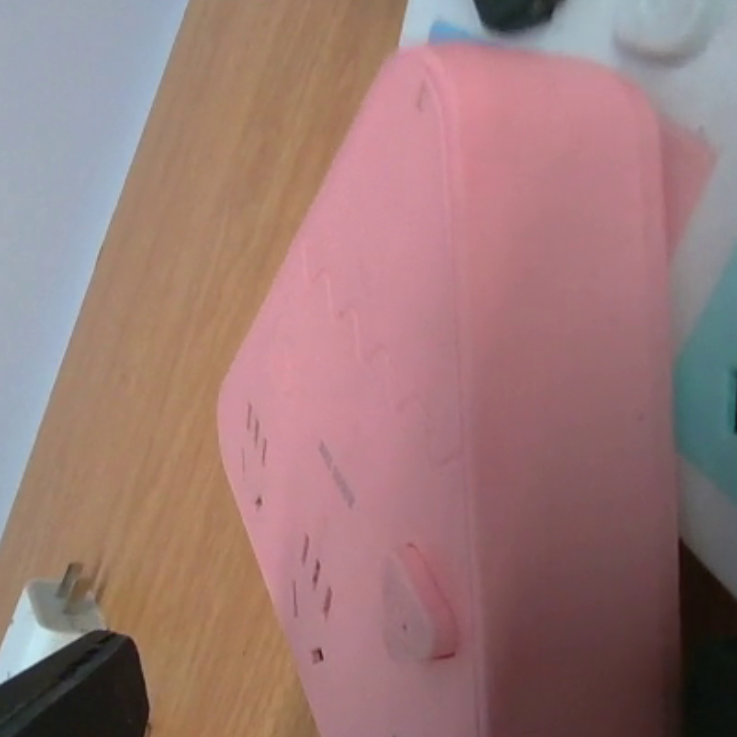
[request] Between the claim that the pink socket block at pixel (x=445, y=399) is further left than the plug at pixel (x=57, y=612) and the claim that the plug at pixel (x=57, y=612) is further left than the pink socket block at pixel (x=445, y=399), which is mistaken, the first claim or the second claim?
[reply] The first claim
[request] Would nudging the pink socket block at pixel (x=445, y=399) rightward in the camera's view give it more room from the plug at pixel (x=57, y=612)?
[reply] Yes
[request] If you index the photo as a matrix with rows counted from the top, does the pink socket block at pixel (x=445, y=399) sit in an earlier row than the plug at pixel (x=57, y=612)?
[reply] Yes
